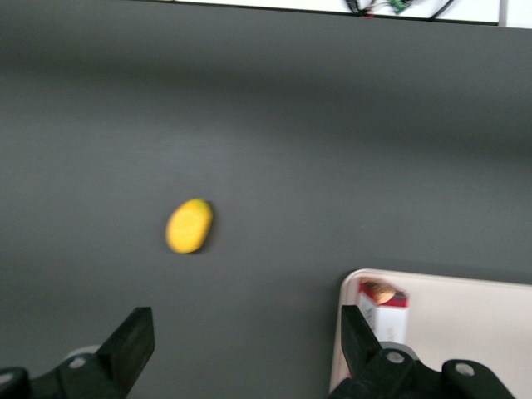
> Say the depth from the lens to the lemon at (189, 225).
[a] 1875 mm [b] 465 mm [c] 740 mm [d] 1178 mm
b
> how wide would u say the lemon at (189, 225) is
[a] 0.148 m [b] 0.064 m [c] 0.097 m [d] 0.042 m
b
